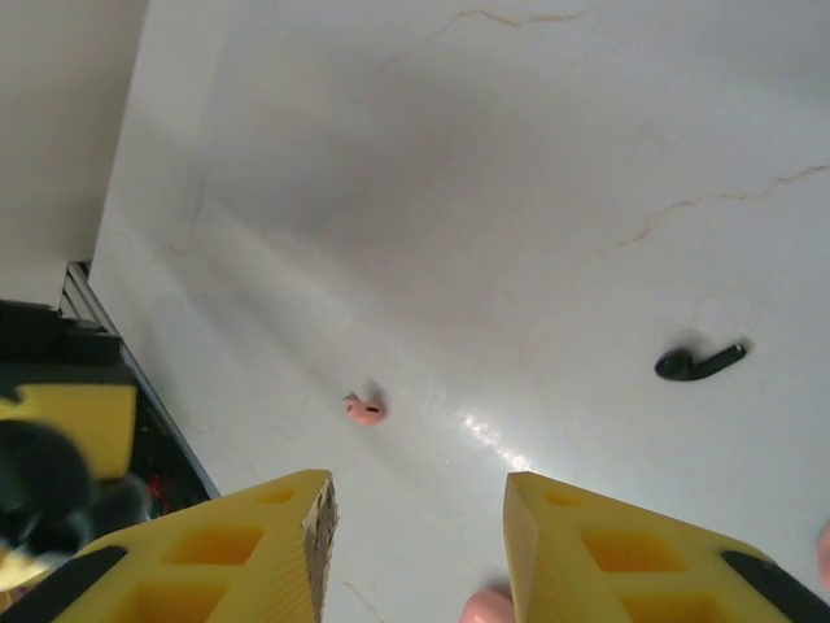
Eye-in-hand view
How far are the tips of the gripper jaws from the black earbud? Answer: 157 mm
